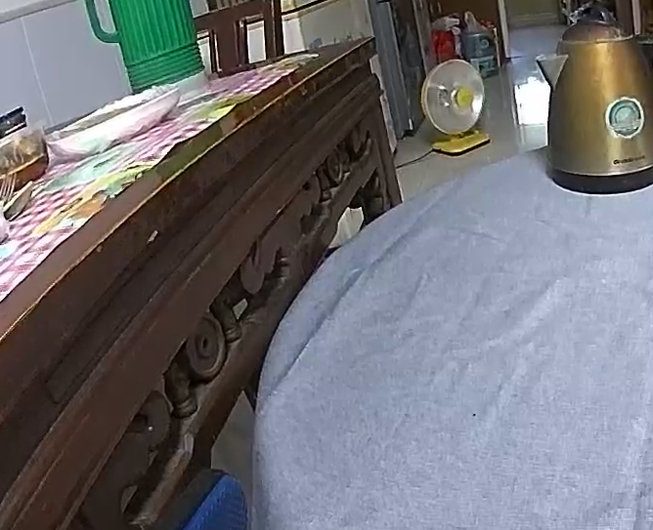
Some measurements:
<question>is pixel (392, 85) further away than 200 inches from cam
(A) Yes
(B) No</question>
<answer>B</answer>
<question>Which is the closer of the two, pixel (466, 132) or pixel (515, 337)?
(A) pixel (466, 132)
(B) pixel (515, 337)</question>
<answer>B</answer>
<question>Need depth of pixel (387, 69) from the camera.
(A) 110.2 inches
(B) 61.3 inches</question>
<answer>A</answer>
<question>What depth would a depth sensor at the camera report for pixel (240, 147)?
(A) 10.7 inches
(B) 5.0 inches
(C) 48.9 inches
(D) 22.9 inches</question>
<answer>D</answer>
